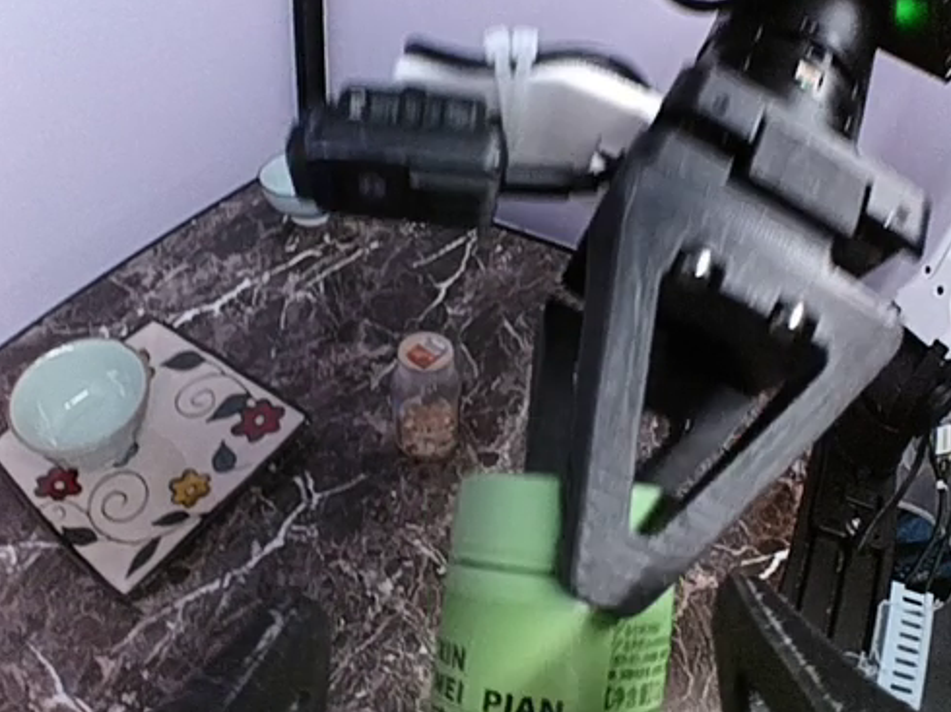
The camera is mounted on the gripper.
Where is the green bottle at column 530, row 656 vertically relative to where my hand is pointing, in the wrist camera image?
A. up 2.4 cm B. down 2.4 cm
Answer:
B
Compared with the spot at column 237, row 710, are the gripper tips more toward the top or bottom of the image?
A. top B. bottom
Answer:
A
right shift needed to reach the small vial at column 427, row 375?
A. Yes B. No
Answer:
B
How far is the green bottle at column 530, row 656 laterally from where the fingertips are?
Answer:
Right 0.2 cm.
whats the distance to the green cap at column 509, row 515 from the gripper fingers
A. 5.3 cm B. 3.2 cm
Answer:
B
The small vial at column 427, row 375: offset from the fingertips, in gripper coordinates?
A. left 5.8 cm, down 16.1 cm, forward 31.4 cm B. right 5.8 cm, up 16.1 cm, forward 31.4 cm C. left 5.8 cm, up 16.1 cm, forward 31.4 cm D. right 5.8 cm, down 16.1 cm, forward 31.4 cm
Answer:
A
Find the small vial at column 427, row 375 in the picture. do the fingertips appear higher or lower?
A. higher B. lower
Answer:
B
